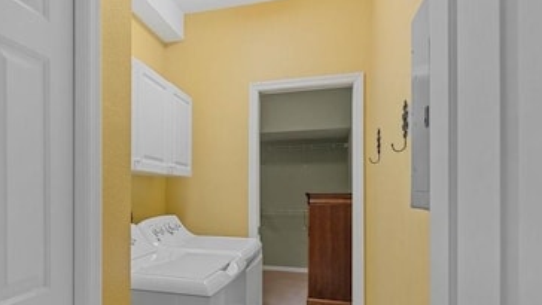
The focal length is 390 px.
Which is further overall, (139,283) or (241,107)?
(241,107)

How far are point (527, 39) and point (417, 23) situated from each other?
1094 millimetres

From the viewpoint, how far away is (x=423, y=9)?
1.49m

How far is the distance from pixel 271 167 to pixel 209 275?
523 cm

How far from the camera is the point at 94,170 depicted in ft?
3.46

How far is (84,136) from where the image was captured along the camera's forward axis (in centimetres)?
104

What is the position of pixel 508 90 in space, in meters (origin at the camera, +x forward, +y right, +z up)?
(0.57, 0.29, 0.07)

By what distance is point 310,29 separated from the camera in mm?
3238

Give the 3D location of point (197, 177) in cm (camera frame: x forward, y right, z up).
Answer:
(321, -64, -22)

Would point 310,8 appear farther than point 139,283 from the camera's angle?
Yes

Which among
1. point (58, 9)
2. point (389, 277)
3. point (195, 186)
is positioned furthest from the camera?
point (195, 186)

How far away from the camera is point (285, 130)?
5491 mm

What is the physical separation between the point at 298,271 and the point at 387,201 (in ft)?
14.3

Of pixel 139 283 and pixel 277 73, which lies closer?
pixel 139 283

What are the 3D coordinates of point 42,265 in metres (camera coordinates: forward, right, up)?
(0.89, -0.60, -0.29)

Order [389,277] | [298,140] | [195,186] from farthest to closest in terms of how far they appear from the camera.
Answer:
[298,140]
[195,186]
[389,277]

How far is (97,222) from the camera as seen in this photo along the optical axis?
1.05m

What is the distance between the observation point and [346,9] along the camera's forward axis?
3208 mm

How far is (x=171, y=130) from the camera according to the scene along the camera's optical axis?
279 centimetres

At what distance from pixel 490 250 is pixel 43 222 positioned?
37.2 inches

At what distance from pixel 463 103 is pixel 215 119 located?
2.67 meters

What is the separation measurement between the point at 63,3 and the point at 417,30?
1198 mm

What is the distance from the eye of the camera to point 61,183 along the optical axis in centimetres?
98
